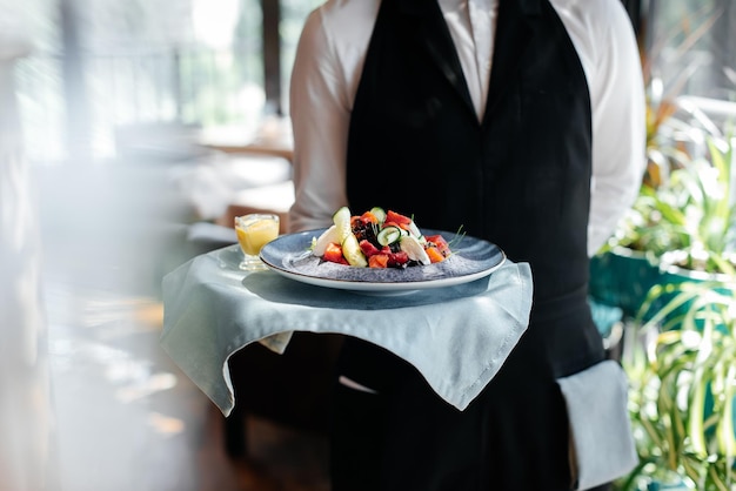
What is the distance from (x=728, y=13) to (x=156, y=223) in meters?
2.51

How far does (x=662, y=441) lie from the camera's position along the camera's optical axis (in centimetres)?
210

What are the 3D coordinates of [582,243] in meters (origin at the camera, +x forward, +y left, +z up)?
(1.46, -0.37, 0.00)

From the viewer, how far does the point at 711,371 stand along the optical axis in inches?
75.8

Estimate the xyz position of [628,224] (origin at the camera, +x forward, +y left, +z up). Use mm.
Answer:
(2398, -747, 59)

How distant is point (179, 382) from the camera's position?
3166mm

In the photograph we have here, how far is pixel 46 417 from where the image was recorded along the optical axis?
66.4 inches

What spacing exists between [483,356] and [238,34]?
19.7 ft

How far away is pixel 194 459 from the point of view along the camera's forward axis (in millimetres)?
2689

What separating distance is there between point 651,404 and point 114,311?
2.37 meters

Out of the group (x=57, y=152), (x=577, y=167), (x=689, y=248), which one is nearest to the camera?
(x=577, y=167)

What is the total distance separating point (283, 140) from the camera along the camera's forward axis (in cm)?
439

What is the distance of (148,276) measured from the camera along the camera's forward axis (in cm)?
394

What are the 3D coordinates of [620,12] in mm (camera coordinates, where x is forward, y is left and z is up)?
(1410, -425, 393)

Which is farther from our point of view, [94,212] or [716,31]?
[94,212]

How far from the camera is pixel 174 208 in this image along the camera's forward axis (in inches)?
166

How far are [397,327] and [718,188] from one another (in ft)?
5.15

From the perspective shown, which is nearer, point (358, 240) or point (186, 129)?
point (358, 240)

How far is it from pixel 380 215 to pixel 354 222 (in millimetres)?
58

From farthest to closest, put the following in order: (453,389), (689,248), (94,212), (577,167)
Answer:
(94,212) > (689,248) > (577,167) > (453,389)

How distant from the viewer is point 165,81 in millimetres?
6668

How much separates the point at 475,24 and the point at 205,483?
5.71 ft

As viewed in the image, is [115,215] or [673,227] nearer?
[673,227]
